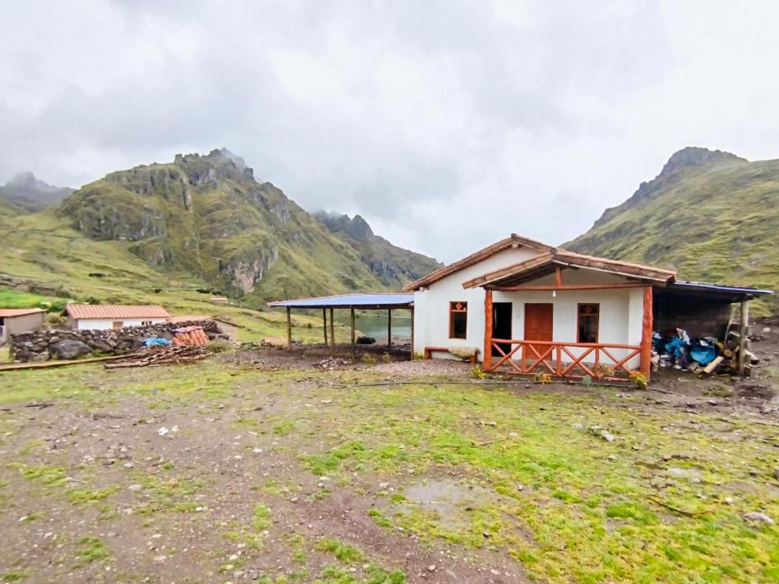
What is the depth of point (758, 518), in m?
4.24
